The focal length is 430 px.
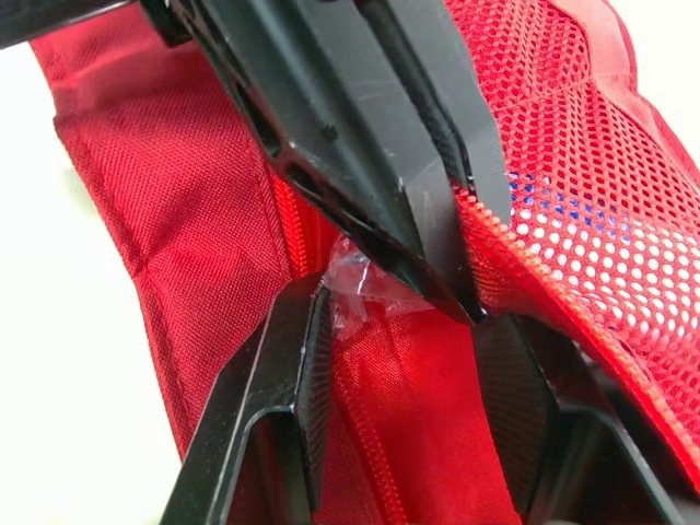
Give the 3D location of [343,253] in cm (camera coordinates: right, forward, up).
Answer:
(-0.2, 9.0, 0.2)

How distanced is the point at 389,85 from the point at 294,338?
0.041 metres

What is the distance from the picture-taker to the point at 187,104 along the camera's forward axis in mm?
104

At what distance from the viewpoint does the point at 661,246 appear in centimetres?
10.6

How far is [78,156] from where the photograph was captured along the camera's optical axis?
9.9 cm

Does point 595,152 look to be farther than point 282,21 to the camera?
Yes

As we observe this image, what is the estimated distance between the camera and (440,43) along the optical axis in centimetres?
6.7

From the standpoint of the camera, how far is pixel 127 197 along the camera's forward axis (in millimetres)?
97

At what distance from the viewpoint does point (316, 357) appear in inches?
2.74

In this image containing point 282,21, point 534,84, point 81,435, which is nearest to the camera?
point 282,21

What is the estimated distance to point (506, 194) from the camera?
68 millimetres

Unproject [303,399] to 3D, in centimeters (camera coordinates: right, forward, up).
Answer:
(-0.7, 6.1, -2.0)

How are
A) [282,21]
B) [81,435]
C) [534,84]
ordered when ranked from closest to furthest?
[282,21] → [81,435] → [534,84]

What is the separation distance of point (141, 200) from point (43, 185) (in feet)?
0.084

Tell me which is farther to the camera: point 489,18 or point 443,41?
point 489,18

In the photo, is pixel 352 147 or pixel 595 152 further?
pixel 595 152

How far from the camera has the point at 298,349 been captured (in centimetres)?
6.7

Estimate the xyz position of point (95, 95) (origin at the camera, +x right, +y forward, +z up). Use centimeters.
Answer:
(-6.1, 10.3, 4.0)

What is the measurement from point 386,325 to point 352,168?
4.5 cm

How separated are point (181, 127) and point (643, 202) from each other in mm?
116

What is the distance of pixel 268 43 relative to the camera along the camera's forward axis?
0.205 feet

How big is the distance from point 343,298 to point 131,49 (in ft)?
0.266
